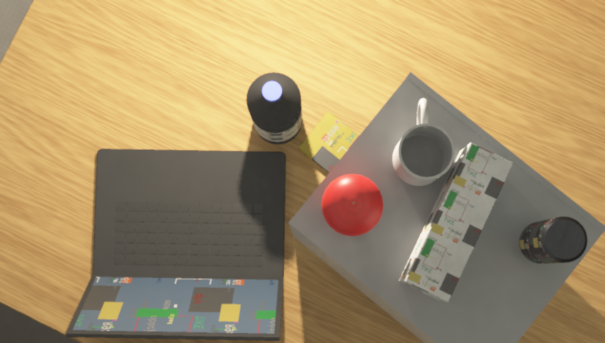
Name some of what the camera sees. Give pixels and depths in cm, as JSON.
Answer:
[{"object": "bottle", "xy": [275, 107], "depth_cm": 161.9}, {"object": "laptop", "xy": [186, 246], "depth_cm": 186.3}]

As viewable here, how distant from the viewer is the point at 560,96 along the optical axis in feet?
6.225

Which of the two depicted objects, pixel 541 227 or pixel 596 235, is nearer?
pixel 541 227

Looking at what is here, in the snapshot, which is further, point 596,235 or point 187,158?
point 187,158

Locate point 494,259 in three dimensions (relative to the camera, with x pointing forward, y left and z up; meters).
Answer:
(1.321, -0.243, -0.111)

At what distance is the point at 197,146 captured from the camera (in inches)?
74.52

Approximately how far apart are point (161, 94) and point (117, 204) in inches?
8.45

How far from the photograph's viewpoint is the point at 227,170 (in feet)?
6.156

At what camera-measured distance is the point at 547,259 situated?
1217 mm

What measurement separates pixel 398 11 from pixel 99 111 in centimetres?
57.7

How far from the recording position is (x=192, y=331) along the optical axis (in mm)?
1673

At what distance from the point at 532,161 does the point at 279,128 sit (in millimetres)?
500

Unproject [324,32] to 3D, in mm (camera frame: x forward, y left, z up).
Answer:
(1912, -40, 255)

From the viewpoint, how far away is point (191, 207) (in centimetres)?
186.9

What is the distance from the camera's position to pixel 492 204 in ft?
4.056

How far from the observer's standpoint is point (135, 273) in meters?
1.859

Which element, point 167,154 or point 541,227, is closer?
point 541,227

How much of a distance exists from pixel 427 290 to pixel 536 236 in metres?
0.142
